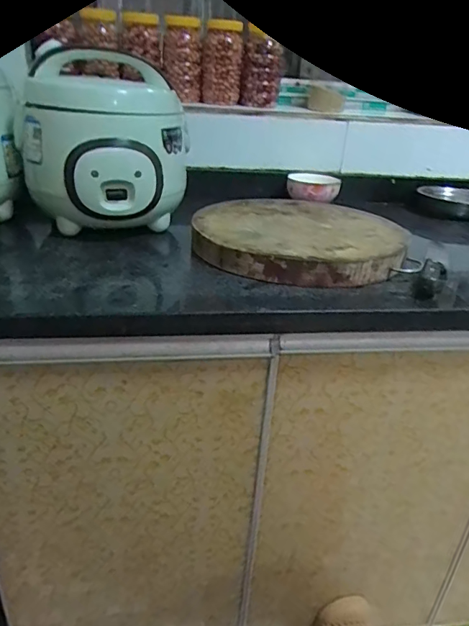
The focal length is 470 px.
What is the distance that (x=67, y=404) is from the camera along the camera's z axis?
0.60m

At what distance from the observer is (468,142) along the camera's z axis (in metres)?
1.06

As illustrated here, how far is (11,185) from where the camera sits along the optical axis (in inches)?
27.12

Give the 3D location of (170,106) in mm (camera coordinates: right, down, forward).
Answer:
(-100, -320, 731)

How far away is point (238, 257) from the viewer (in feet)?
2.03

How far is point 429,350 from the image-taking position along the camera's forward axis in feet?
2.13

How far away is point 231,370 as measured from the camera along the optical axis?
61.5 centimetres

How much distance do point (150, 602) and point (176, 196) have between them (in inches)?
27.55

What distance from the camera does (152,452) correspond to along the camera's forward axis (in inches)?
26.11

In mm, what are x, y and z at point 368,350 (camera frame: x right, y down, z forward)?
(181, 51, 637)

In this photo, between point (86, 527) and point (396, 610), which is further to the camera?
point (396, 610)

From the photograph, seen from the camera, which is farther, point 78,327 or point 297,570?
point 297,570

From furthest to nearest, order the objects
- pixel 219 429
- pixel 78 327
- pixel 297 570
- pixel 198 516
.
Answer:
pixel 297 570
pixel 198 516
pixel 219 429
pixel 78 327

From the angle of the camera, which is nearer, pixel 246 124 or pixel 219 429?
pixel 219 429

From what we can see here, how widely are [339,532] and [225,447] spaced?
30.3 cm

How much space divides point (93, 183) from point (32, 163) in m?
0.13

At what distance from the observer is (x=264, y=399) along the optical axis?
64.3cm

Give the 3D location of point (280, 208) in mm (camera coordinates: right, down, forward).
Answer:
(79, -182, 819)

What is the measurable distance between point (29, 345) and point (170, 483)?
29.4 cm

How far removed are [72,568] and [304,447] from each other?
17.07 inches

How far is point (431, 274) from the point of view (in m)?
0.62

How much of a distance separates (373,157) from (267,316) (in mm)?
653

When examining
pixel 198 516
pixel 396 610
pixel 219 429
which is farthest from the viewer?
pixel 396 610
